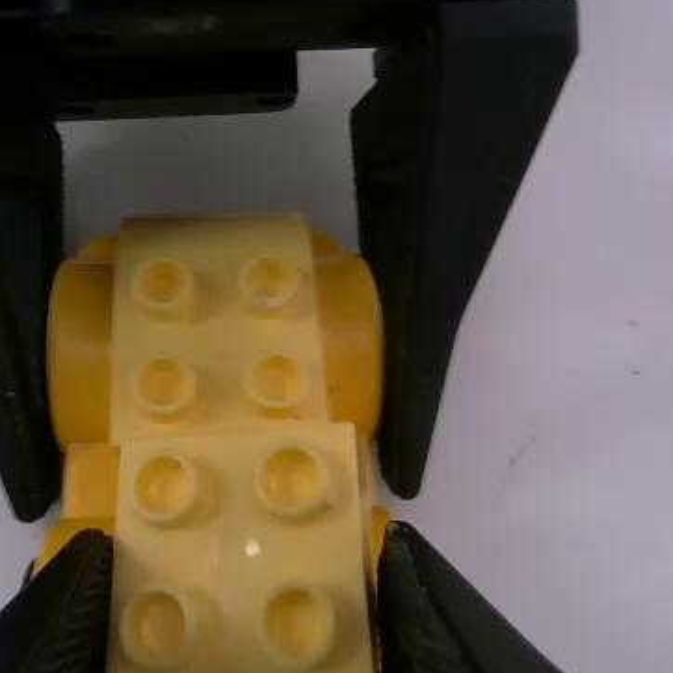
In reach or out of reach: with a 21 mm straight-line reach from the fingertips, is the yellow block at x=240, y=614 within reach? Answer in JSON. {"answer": true}
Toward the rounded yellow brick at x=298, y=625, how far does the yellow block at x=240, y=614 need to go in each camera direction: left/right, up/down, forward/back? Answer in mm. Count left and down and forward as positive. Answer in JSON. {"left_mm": -7, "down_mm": 1, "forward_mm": -1}
